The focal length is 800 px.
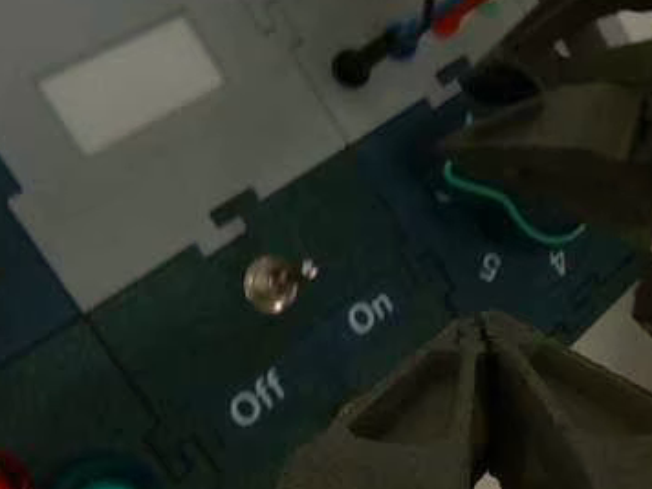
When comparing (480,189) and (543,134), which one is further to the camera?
(480,189)

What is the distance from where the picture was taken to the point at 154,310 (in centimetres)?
23.9

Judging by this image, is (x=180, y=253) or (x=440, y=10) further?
(x=440, y=10)

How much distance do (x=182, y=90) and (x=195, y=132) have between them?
1.4cm

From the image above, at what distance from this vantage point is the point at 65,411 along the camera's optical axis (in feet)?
0.74

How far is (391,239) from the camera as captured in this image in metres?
0.27

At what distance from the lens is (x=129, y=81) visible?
0.801 ft

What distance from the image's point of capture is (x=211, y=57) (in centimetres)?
25.5

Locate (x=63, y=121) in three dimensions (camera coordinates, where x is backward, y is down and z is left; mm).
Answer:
(-235, -35, 74)

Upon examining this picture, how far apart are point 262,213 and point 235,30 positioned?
60mm

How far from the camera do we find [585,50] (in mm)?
246

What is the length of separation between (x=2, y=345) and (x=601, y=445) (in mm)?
180

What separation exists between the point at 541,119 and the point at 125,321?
0.424 feet

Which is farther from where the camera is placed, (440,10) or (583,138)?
(440,10)

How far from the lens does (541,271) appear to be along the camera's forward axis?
295mm

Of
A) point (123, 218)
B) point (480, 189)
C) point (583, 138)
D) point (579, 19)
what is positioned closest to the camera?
point (583, 138)

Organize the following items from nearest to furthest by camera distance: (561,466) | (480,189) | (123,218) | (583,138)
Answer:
(561,466) < (583,138) < (123,218) < (480,189)

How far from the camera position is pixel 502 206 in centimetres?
27.0

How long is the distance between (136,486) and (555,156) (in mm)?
144

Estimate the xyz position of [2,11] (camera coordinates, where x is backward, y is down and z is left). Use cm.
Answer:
(-23.2, -6.6, 9.0)

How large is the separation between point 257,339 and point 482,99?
0.11 meters

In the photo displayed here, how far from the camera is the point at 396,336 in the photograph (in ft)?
0.88

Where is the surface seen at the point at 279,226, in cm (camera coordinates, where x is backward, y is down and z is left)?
(-25.7, -0.6, 1.4)
